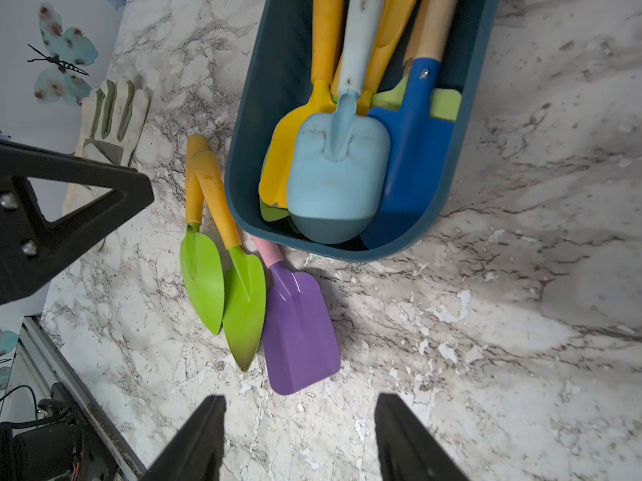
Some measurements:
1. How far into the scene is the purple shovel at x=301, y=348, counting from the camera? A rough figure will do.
24 cm.
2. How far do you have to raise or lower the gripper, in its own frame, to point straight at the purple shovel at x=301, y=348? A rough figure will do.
Down by 9 cm.
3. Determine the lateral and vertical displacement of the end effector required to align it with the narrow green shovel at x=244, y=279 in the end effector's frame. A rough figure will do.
Left by 5 cm; down by 6 cm.
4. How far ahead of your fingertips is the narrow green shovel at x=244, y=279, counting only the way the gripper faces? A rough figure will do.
18 cm.
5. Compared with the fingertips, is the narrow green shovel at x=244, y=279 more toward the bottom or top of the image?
Top.
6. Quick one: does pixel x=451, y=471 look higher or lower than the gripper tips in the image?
Lower.
